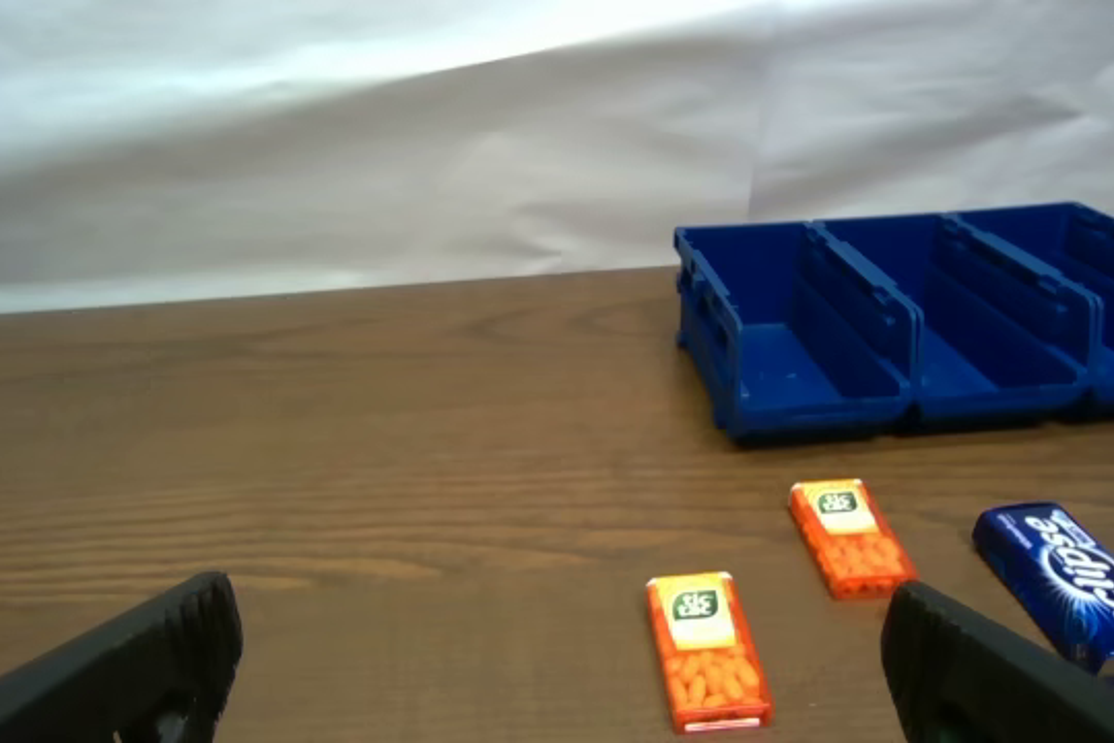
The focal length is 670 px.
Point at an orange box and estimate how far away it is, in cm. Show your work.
Location: (718, 694)
Opposite edges: (662, 661), (751, 643)
Size in pixels = √((751 − 662)² + (661 − 643)²) = 91 px
True size ≈ 3.7 cm
Distance from the camera = focal length × true size ÷ size in pixels = 670 × 3.7 ÷ 91 = 27.2 cm
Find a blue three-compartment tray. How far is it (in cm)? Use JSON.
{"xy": [1011, 312], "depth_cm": 41.4}
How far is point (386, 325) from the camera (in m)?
0.560
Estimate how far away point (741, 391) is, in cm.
37.1
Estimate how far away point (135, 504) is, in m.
0.384
